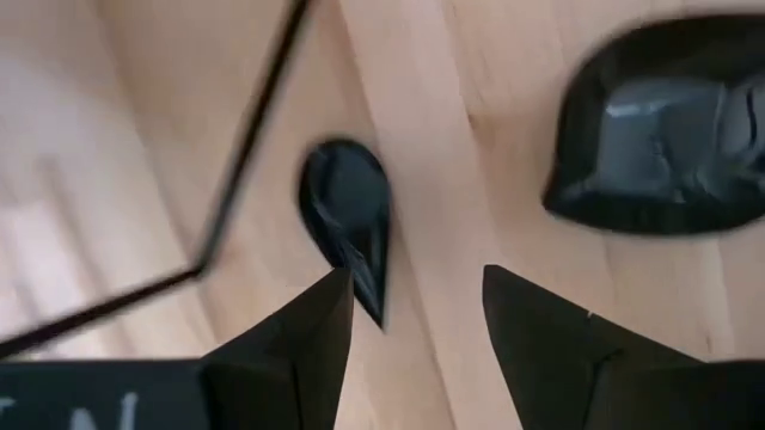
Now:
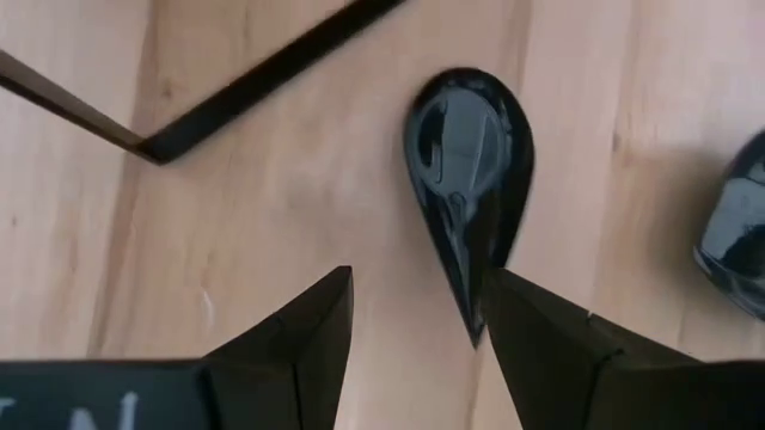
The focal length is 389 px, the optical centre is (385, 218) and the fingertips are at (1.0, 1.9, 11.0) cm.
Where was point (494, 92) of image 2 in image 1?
[346, 147]
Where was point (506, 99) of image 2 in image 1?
[357, 149]
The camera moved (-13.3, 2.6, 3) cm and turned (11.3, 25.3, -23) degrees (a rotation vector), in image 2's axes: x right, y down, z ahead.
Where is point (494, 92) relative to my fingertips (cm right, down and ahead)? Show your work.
Same point in image 1: (346, 147)
Lens distortion: small
Corrected for the turn = (346, 147) rotated by (-11.3, -25.3, 23) degrees = (180, 171)
Disparity in x = 180 - 494 = -314 px
Pixels from centre = 180 - 385 = -205 px
Depth = (focal length * move right - pixels from centre * move ahead) / disparity = (389 * (-13.3) - (-205) * 3) / (-314) = (-5173.7 - (-615)) / (-314) = -4558.7 / (-314) = 14.5 cm
Right of the camera = (x - centre x) * depth / focal length = (494 - 385) * 14.5 / 389 = 4.1 cm
Down from the camera = (y - centre y) * depth / focal length = (92 - 218) * 14.5 / 389 = -4.7 cm
Offset = (right, down, depth) - fingertips = (4.1, -4.7, 14.5) - (1.0, 1.9, 11.0) = (3.1, -6.6, 3.5) cm
Would the fingertips close on that exact spot? no
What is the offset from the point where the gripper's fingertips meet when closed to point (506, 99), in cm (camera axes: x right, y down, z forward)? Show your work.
Same point in image 1: (357, 149)
Lens distortion: small
Corrected for the turn = (357, 149) rotated by (-11.3, -25.3, 23) degrees = (191, 179)
Disparity in x = 191 - 506 = -315 px
Pixels from centre = 191 - 385 = -194 px
Depth = (focal length * move right - pixels from centre * move ahead) / disparity = (389 * (-13.3) - (-194) * 3) / (-315) = (-5173.7 - (-582)) / (-315) = -4591.7 / (-315) = 14.6 cm
Right of the camera = (x - centre x) * depth / focal length = (506 - 385) * 14.6 / 389 = 4.5 cm
Down from the camera = (y - centre y) * depth / focal length = (99 - 218) * 14.6 / 389 = -4.5 cm
Offset = (right, down, depth) - fingertips = (4.5, -4.5, 14.6) - (1.0, 1.9, 11.0) = (3.5, -6.4, 3.6) cm
Would the fingertips close on that exact spot? no
